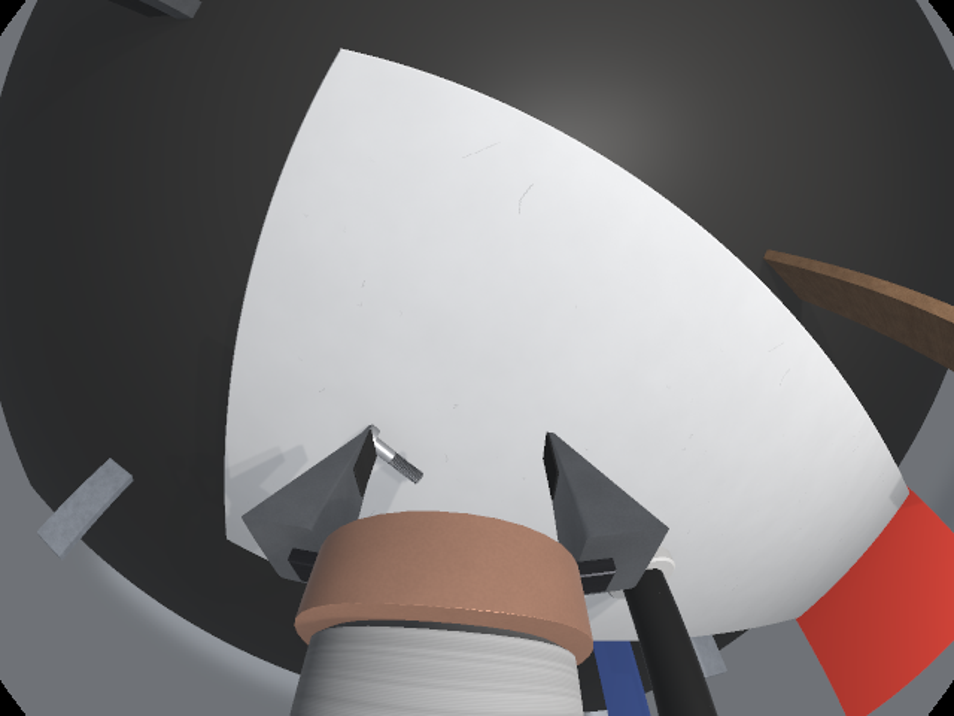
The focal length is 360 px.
| Wrist camera up/down from the tool axis toward point 373,154 | up |
| point 373,154 forward distance from tips along the gripper's pointing direction | 11.1 centimetres |
| tool-frame up/down offset to point 357,132 | 15.8 centimetres up |
| fingertips to the bolt along approach axis | 8.3 centimetres |
| TCP line-up move for the bolt | 5.8 centimetres to the left, then 8.1 centimetres down |
| required lateral move for point 507,118 | right |
